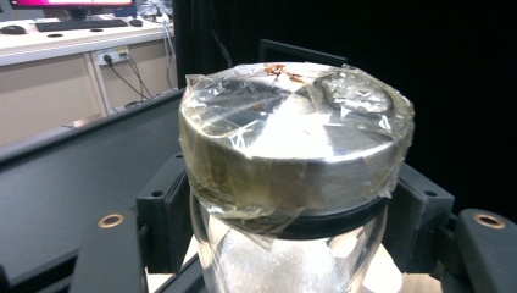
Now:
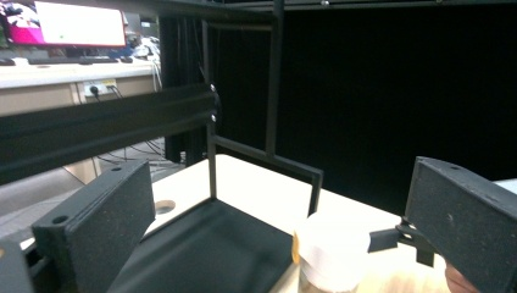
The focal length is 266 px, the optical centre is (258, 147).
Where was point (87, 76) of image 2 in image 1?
[100, 45]
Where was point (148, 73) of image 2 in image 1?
[159, 38]
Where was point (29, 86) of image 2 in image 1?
[46, 59]
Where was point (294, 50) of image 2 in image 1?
[315, 28]
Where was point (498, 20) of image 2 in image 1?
out of view
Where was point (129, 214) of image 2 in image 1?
on the gripper
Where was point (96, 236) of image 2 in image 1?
on the gripper
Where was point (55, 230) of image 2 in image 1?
on the gripper
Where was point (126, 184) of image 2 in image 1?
on the gripper
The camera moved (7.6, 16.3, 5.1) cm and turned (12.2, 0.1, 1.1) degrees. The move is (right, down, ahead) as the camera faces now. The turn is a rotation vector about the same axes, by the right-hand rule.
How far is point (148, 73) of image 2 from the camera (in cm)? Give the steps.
Same point in image 1: (159, 38)
Lens distortion: small
Corrected for the turn = (159, 38) rotated by (-12.2, -0.1, -1.1) degrees = (163, 101)
Parallax in y = 101 - 73 = 28 px
Pixels from centre = 101 - 147 = -46 px
Depth = (focal length * move down - pixels from centre * move ahead) / parallax = (266 * 16.3 - (-46) * 5.1) / 28 = (4335.8 - (-234.6)) / 28 = 4570.4 / 28 = 163.2 cm
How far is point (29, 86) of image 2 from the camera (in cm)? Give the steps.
Same point in image 1: (46, 59)
Lens distortion: small
Corrected for the turn = (46, 59) rotated by (-12.2, -0.1, -1.1) degrees = (53, 122)
Parallax in y = 122 - 86 = 36 px
Pixels from centre = 122 - 147 = -25 px
Depth = (focal length * move down - pixels from centre * move ahead) / parallax = (266 * 16.3 - (-25) * 5.1) / 36 = (4335.8 - (-127.5)) / 36 = 4463.3 / 36 = 124.0 cm
